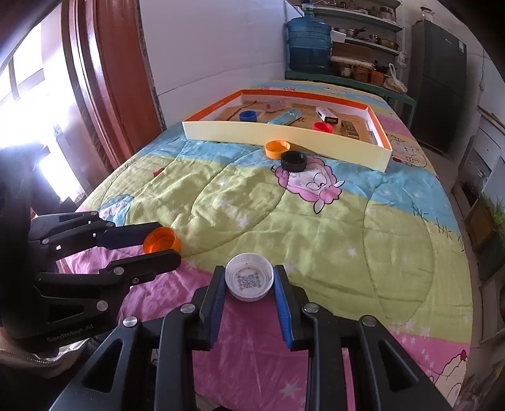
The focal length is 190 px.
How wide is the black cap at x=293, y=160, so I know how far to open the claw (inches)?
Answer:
About 1.2 inches.
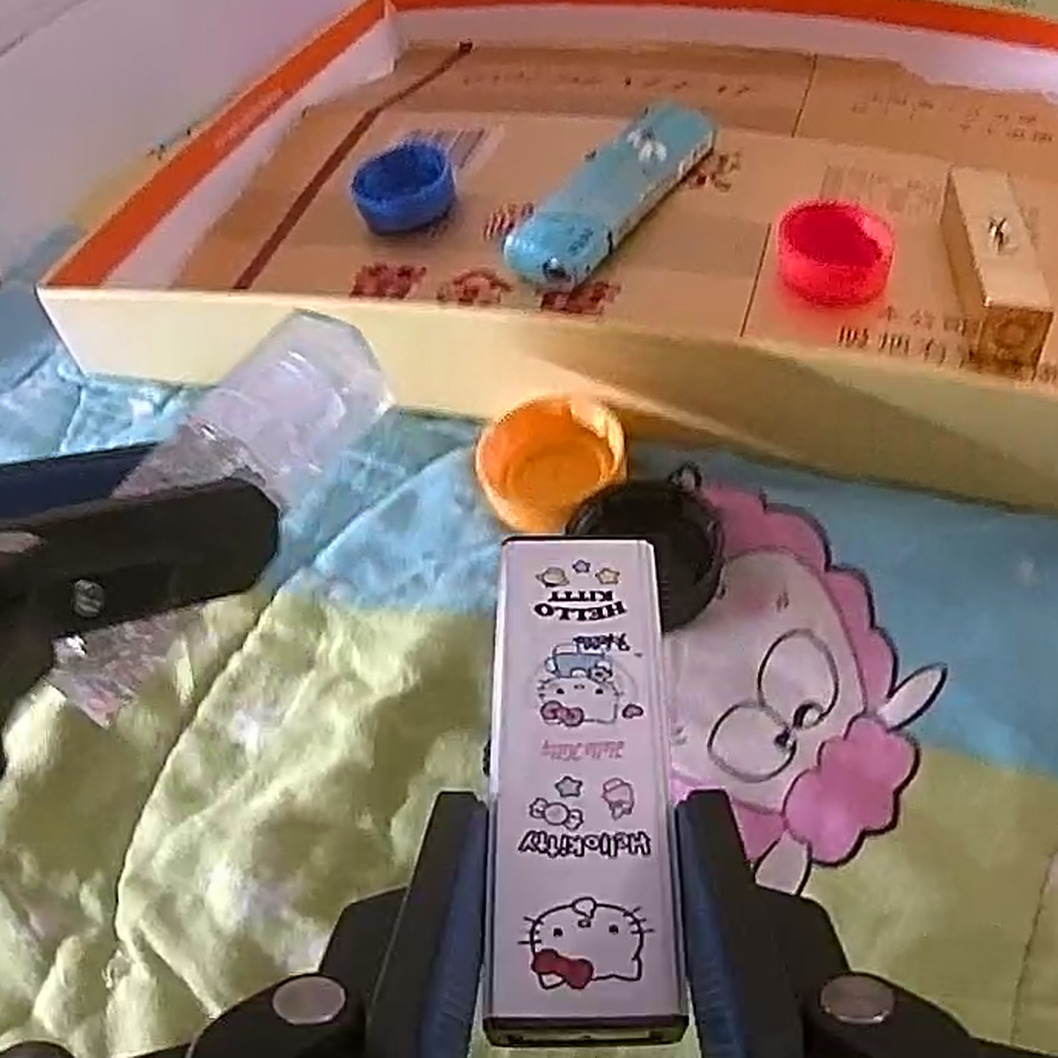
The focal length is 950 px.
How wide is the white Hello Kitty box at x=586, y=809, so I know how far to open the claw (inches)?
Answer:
About 0.9 inches.
